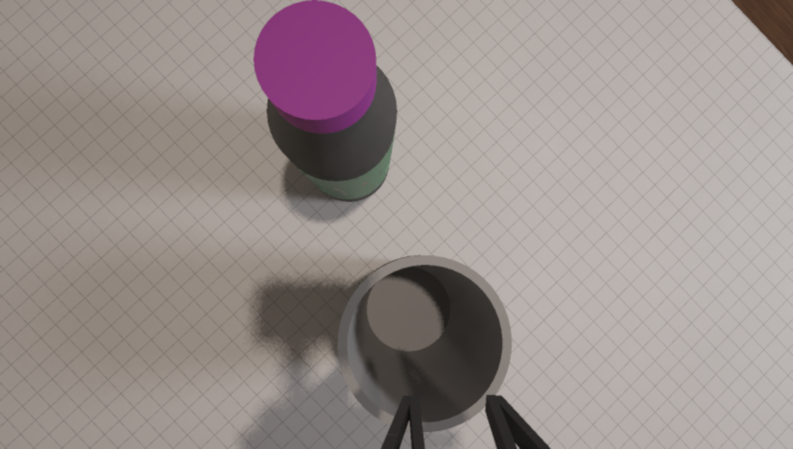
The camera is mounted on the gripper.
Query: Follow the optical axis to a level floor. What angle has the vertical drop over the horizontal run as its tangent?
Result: Approx. 86°
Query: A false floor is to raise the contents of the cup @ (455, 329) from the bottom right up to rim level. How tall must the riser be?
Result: Approx. 7.8 cm
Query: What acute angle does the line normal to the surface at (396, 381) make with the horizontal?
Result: Approx. 4°
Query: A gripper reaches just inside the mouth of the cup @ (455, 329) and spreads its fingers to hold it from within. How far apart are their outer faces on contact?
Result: Approx. 5.5 cm
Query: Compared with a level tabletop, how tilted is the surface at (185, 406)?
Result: Approx. 0°
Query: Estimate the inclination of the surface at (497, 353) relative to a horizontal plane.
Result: Approx. 87°
